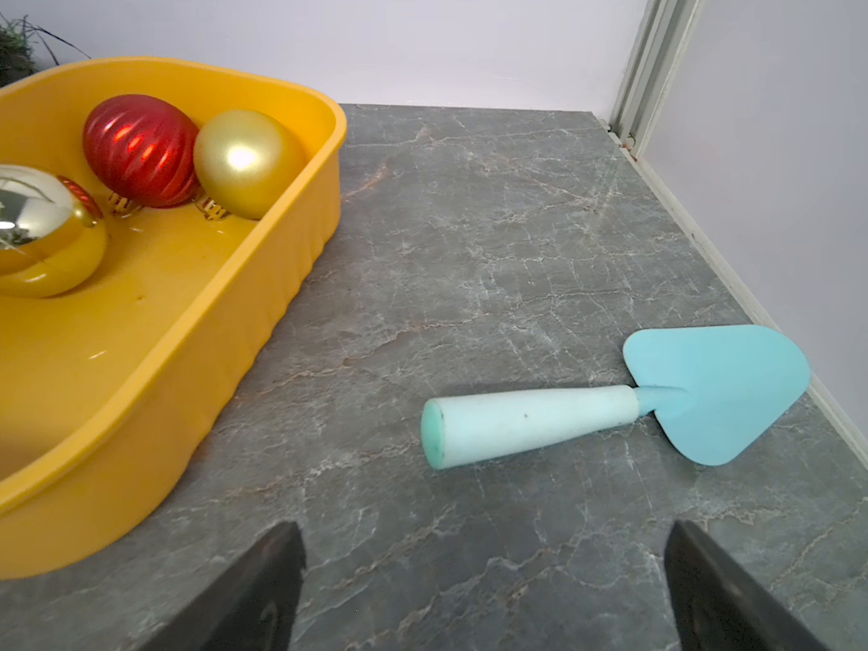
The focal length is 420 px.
What's the straight-line gap from fingertip to the shiny gold bauble at pixel (21, 218)? A rough figure will do. Don't use digits.
Answer:
two hundred thirty-six millimetres
Lateral shift needed to align the end effector with the shiny pale gold ornament at pixel (248, 155)? A rough figure will do. Don't use digits.
Answer:
left: one hundred thirty-one millimetres
Move the end effector until it points at the red bauble at pixel (139, 137) — how far in each direction, sideways and vertical? A rough figure will do. Don't use digits.
Answer:
left: one hundred ninety-two millimetres / up: sixty-three millimetres
Where does the shiny pale gold ornament at pixel (248, 155) lie vertically with respect to the gripper's line of approach, according to the wrist camera? A rough figure will do. Don't use digits.
Answer:
up: fifty-four millimetres
Quick check: fingertips to the shiny pale gold ornament at pixel (248, 155), along the approach axis, how far? A rough figure will do. Don't use digits.
Answer:
one hundred eighty-two millimetres
